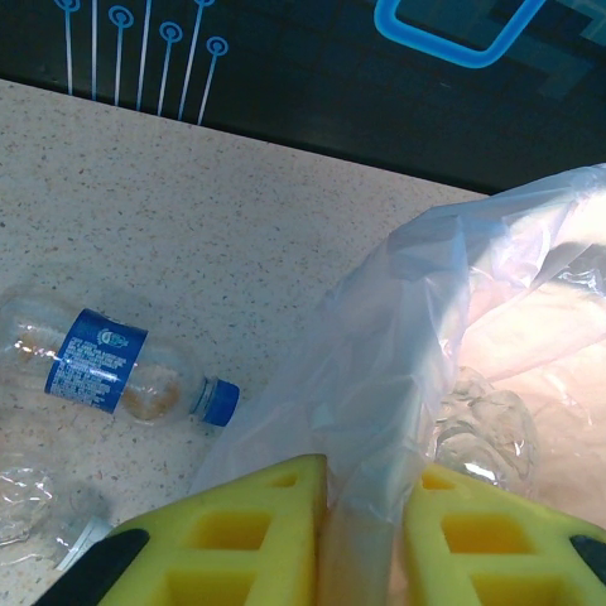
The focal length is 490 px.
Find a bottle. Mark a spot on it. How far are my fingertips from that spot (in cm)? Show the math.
Where the fingertips would meet: pixel (357, 482), depth ≈ 9.3 cm
Bottle: pixel (41, 344), depth ≈ 28.8 cm
Forward = object depth - fingertip depth = 28.8 - 9.3 = 19.5 cm
Right of the fingertips ≈ -18.5 cm
Down from the fingertips ≈ -1.0 cm
Total distance = √(forward² + right² + down²) = √(19.5² + (-18.5)² + (-1.0)²) = 26.9 cm
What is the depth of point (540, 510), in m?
0.068
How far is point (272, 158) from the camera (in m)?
0.490
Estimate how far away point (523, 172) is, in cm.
59.7
